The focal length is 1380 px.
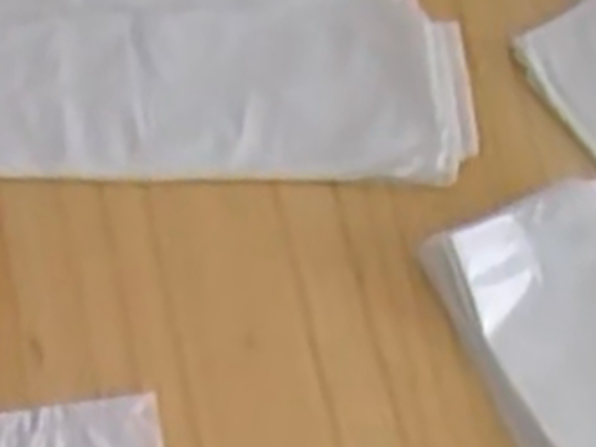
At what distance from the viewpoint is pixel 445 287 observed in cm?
56.9

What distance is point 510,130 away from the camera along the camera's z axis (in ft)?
2.05

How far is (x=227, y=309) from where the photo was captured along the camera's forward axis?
0.56 metres

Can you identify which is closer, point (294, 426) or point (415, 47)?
point (294, 426)

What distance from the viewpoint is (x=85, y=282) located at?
56.0cm

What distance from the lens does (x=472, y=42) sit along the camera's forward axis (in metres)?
0.64

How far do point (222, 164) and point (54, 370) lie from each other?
11.7 cm

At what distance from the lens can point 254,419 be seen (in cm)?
54.5

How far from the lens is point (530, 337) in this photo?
0.56 meters

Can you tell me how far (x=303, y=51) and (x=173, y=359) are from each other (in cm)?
15.5

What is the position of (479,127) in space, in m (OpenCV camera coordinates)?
(0.080, -0.043, 0.624)

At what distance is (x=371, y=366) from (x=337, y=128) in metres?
0.11

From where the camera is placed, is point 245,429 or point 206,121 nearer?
point 245,429

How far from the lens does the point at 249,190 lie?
0.59m

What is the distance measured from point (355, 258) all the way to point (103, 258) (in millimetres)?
105

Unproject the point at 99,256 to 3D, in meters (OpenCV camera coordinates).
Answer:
(-0.082, 0.014, 0.567)

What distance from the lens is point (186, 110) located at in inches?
23.55

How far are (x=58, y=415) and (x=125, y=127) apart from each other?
13.3 centimetres

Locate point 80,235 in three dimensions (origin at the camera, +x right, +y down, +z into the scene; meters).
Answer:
(-0.091, 0.005, 0.570)

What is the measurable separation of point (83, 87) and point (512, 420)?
22.8cm
